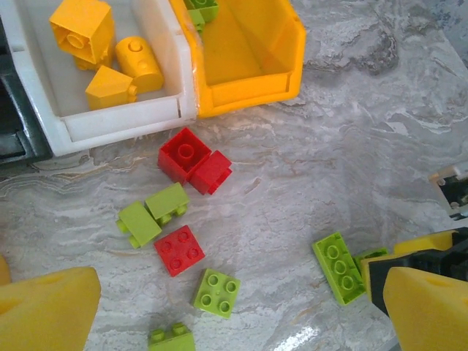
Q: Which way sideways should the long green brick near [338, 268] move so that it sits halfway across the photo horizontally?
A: left
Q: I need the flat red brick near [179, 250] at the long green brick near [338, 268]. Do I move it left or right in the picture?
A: right
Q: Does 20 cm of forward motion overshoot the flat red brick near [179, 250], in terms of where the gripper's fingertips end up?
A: yes
